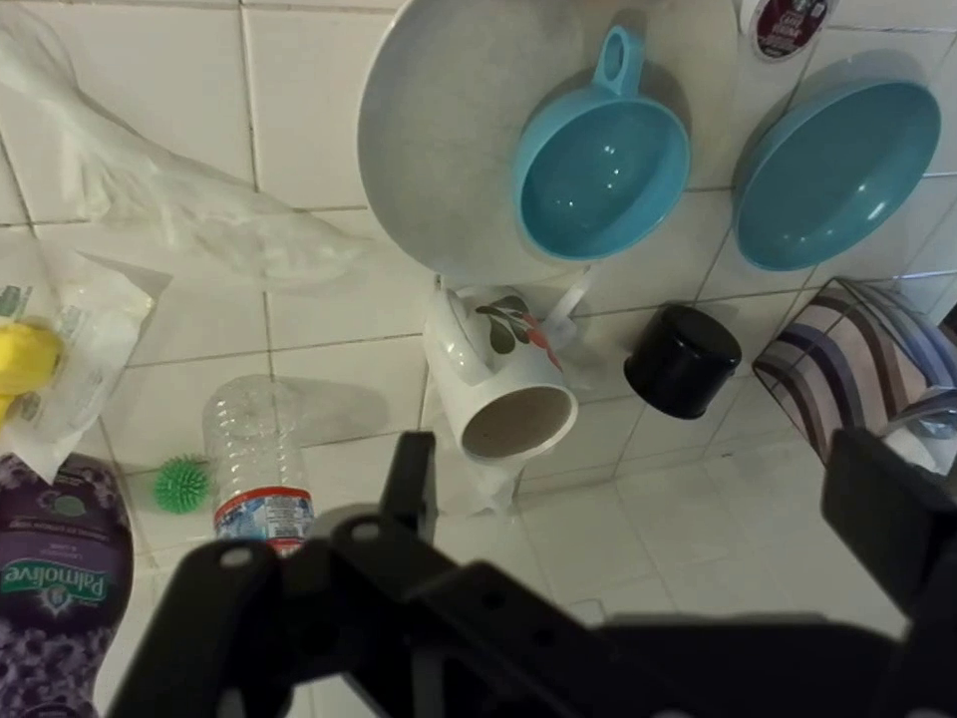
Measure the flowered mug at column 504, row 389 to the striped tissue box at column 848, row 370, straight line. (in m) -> 0.338 metres
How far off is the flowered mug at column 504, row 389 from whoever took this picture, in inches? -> 17.2 inches
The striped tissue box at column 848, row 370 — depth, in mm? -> 611 millimetres
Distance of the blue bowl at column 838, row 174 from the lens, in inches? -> 20.0 inches
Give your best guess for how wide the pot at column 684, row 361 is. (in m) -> 0.075 metres
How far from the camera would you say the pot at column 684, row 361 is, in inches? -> 21.4 inches
